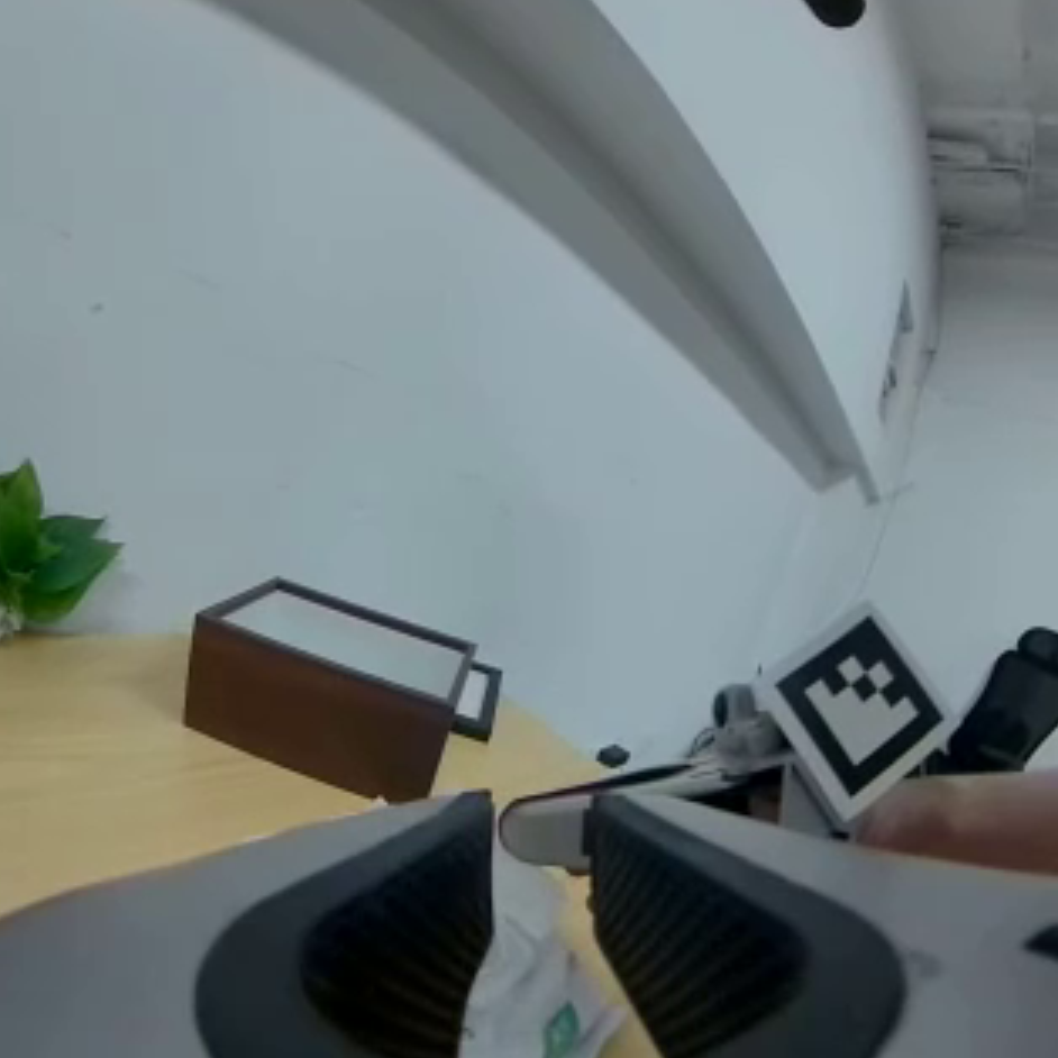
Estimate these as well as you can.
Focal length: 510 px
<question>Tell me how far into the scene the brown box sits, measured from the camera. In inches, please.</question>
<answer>13.2</answer>
